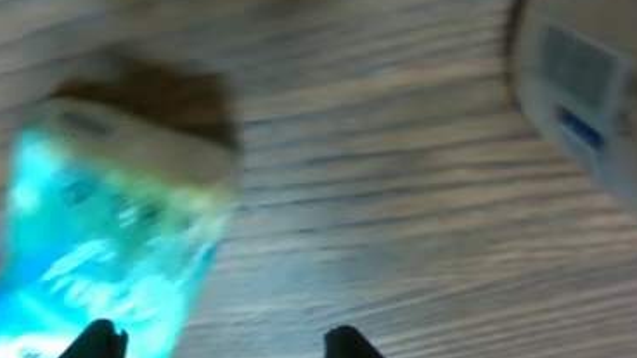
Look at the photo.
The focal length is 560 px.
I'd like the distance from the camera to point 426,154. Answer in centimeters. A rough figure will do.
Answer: 16 cm
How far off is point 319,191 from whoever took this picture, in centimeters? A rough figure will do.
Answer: 16 cm
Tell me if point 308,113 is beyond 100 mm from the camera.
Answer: yes
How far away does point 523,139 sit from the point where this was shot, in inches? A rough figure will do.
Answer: 6 in
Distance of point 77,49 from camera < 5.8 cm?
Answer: no
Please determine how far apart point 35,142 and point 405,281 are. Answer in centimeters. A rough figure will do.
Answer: 12 cm
